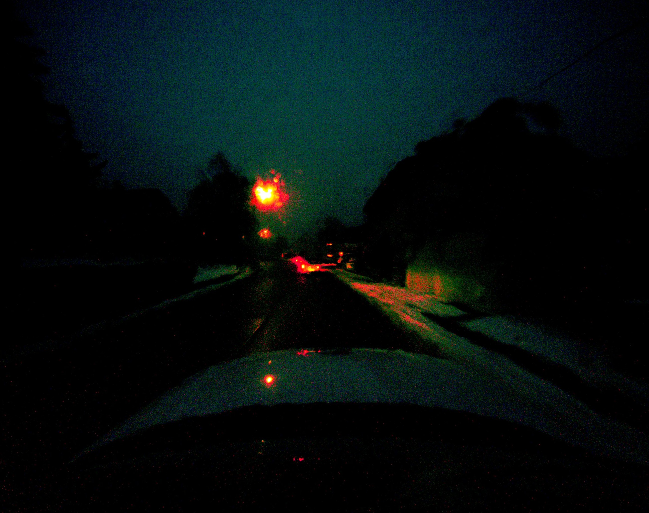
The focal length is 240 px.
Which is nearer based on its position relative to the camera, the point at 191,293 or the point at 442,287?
the point at 442,287

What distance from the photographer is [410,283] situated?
440 inches

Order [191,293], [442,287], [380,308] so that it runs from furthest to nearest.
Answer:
1. [191,293]
2. [442,287]
3. [380,308]

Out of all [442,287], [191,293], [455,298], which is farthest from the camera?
[191,293]

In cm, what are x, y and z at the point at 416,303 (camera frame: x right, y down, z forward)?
(276, 150, 764)

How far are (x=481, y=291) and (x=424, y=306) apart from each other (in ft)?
5.06

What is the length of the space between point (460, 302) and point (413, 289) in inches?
122

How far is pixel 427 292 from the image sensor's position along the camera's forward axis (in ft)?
29.5

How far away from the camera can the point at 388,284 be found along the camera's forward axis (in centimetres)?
1246

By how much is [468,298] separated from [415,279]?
369 cm

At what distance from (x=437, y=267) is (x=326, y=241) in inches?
2020

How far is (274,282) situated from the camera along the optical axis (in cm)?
1462

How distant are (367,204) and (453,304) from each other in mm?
16930

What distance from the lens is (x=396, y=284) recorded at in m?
11.5

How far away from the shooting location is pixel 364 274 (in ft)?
57.8

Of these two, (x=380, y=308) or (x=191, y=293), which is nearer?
(x=380, y=308)

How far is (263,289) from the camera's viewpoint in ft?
39.1

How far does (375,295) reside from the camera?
904cm

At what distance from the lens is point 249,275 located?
1868 centimetres

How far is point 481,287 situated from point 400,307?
2.16 meters

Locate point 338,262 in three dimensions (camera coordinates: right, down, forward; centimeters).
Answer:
(121, 93, 2965)

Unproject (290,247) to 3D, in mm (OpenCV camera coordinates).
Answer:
(-11615, -2116, 73090)

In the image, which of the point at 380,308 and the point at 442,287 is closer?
the point at 380,308
